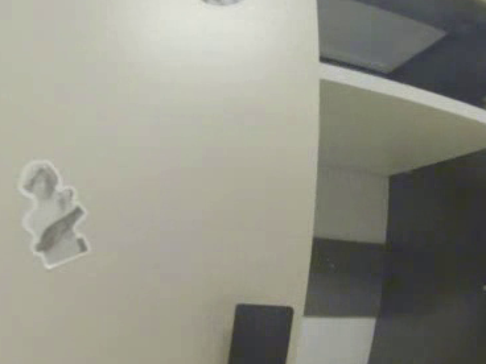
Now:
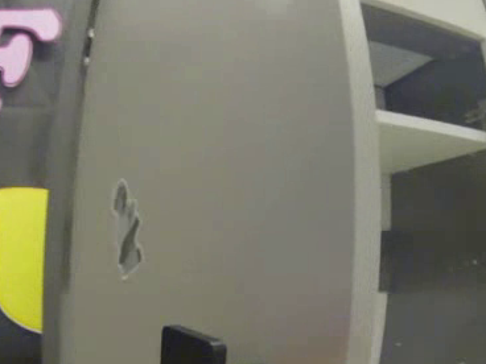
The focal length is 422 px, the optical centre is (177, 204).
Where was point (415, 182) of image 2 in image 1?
[416, 186]
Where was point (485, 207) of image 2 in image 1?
out of view
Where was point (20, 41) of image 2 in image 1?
out of view
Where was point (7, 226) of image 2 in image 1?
out of view
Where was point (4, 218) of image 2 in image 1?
out of view
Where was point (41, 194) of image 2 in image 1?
out of view
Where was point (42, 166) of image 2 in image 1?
out of view
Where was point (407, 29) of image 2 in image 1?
out of view
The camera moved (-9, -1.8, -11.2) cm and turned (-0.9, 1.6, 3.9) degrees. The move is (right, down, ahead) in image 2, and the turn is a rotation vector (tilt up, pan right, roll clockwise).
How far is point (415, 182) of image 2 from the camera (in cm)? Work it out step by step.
Same point in image 1: (416, 186)
Lens distortion: too large to triangulate
Estimated depth ~ 64.1 cm
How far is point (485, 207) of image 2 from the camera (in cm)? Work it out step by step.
Same point in image 1: out of view, so can't triangulate
Estimated depth ~ 46.9 cm
